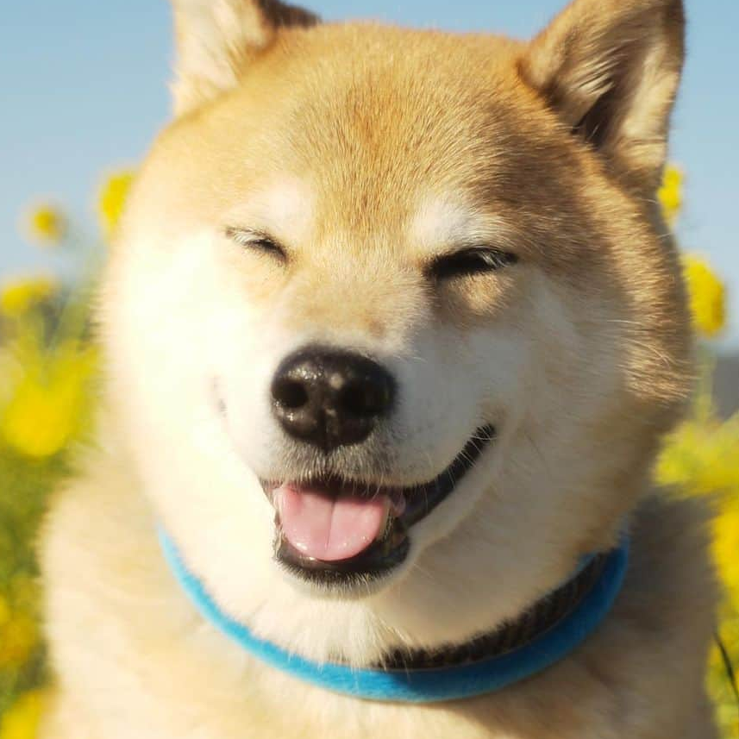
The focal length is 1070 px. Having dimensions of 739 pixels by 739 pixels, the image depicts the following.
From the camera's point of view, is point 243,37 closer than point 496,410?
No

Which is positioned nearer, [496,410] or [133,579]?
[496,410]

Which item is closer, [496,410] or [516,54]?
[496,410]

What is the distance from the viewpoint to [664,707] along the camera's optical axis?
2.14 metres

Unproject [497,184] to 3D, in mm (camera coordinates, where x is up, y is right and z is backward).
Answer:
(362, 252, -2092)

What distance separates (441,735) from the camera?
2.02 meters

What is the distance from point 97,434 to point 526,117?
4.12 feet

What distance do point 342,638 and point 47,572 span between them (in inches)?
30.0

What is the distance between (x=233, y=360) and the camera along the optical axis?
191cm

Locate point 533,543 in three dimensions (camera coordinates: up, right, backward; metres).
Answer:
(-0.33, 0.31, -2.07)

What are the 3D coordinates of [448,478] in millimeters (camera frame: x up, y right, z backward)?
(-197, 144, -1948)

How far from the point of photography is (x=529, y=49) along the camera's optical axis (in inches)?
91.6

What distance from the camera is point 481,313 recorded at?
1.98 metres

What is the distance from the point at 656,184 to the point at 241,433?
110 centimetres

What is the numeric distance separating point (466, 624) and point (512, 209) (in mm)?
800

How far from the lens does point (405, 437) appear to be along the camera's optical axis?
179 cm

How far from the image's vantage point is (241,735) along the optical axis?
2.00 metres

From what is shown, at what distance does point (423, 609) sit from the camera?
2043 mm

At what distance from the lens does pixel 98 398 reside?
260 cm

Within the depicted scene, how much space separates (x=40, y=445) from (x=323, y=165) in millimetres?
1592

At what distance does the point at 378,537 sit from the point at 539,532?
0.38m
